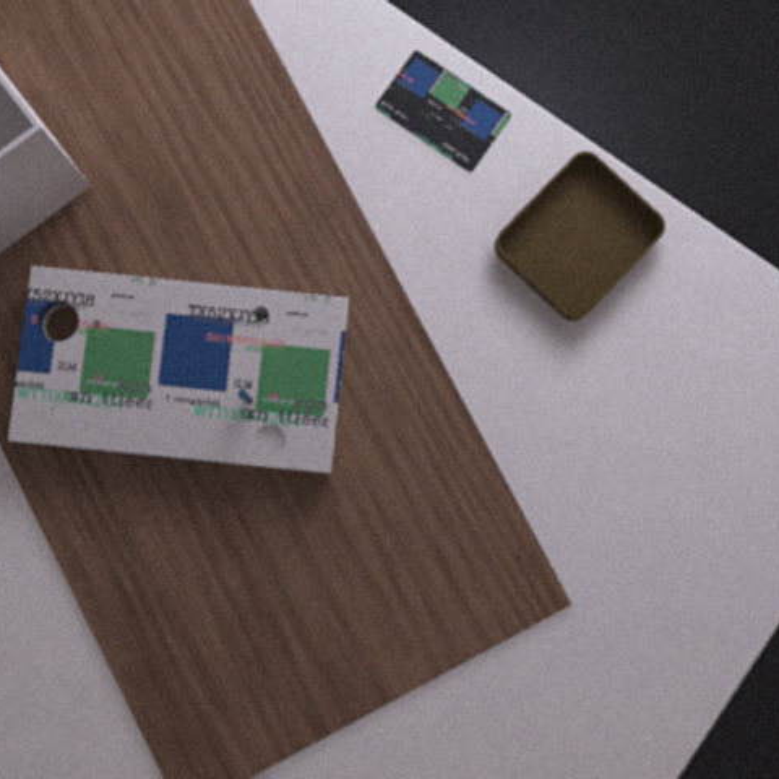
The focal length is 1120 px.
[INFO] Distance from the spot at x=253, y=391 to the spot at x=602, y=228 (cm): 27.4
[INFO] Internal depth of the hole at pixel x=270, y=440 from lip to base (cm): 0.3
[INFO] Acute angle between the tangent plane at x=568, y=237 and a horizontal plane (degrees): 0
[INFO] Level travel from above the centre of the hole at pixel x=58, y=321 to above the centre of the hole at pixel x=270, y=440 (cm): 16.7
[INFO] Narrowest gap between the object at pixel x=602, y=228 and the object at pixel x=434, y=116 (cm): 4.5
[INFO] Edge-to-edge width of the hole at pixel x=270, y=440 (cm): 2.1
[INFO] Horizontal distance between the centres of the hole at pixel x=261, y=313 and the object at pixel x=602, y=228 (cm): 23.1
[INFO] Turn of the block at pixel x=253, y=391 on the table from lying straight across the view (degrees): 6
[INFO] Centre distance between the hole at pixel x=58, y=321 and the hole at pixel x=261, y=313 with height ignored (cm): 13.9
